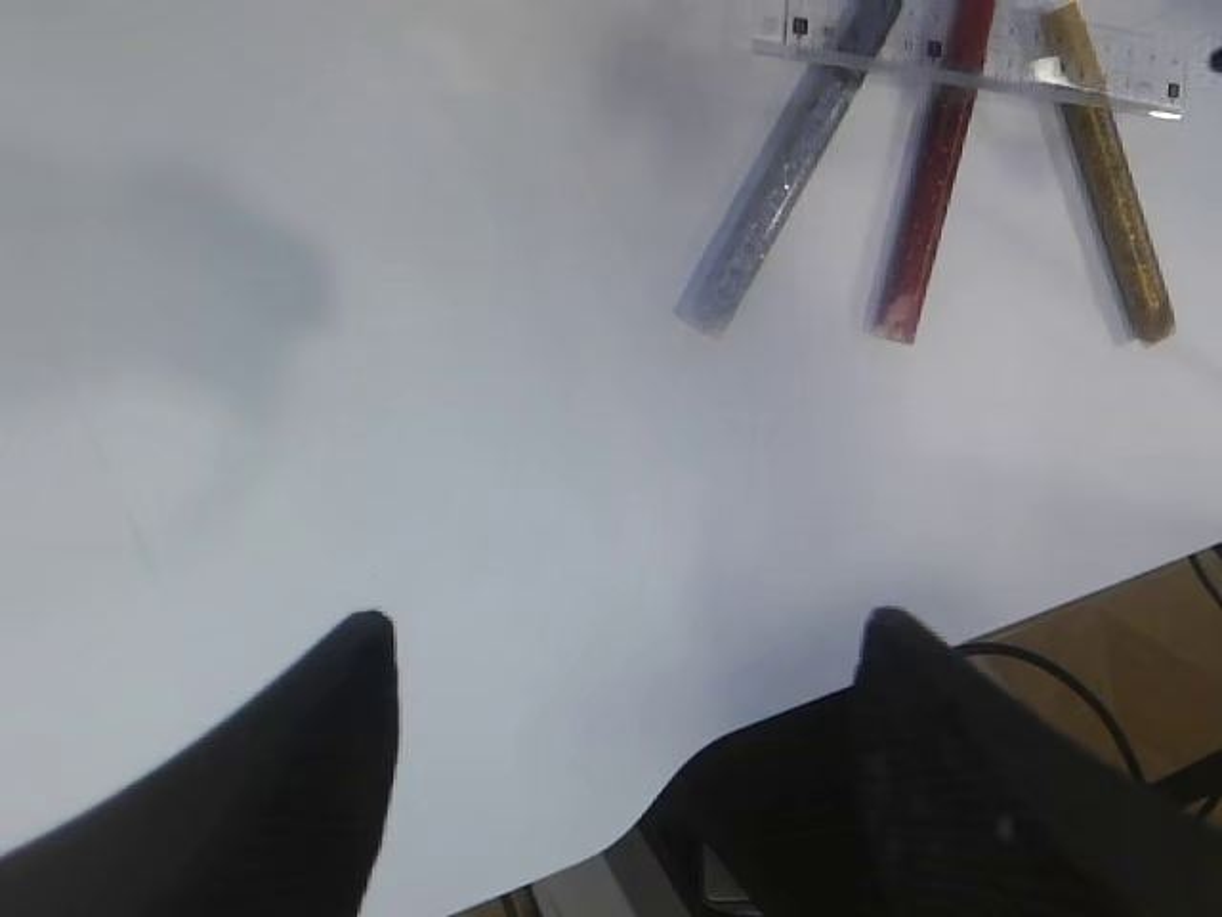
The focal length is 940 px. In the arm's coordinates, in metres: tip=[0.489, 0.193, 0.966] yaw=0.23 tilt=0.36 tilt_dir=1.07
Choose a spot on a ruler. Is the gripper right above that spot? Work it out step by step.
Ruler: at (1142, 65)
Going straight down, the gripper lands at: (476, 461)
Error right in the image ≈ 0.254 m
Error up in the image ≈ 0.146 m
Image right, in the arm's axes = (cos(yaw), sin(yaw)) = (cos(0.23), sin(0.23)) = (0.974, 0.228)
Image up, in the arm's axes = (-sin(yaw), cos(yaw)) = (-0.228, 0.974)
Move = error right · image right + error up · image up = 0.254 · (0.974, 0.228) + 0.146 · (-0.228, 0.974) = (0.214, 0.200) m
Goal = tip + move = (0.489, 0.193) + (0.214, 0.200) = (0.703, 0.393) m
Distance to move = √(0.214² + 0.200²) = 0.293 m
Lined up (within 0.02 m)? 0.293 ≥ 0.02, so no
